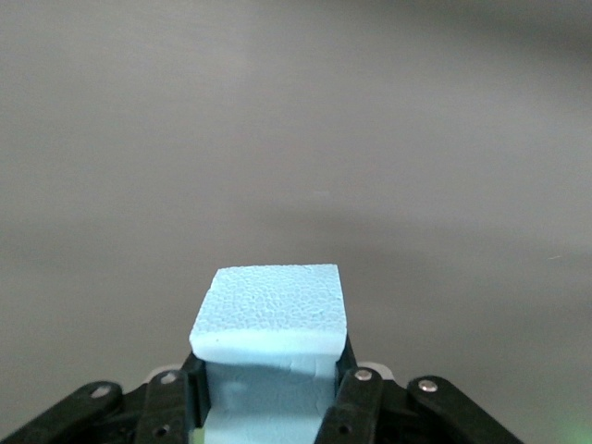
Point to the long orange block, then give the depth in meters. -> can't see any long orange block
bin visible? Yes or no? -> no
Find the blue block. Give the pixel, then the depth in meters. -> <271, 302>, 0.160 m
